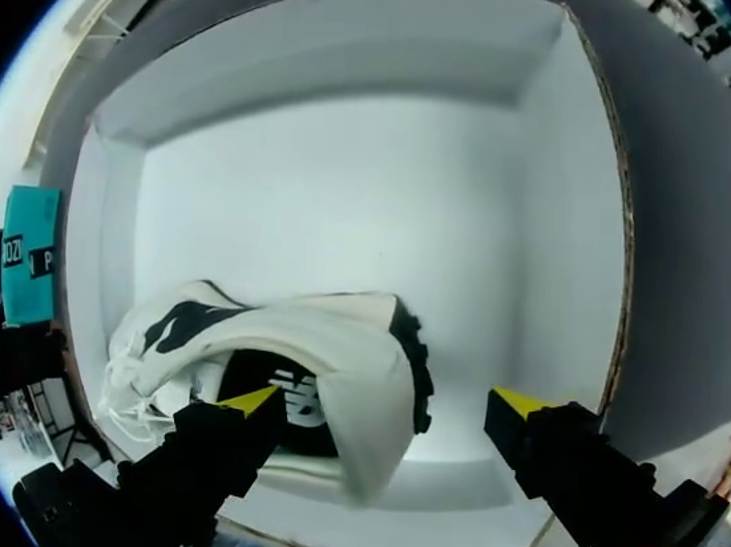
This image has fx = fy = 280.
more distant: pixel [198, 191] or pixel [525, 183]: pixel [198, 191]
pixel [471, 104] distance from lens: 16.8 centimeters
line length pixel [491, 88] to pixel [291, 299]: 20.8 centimeters
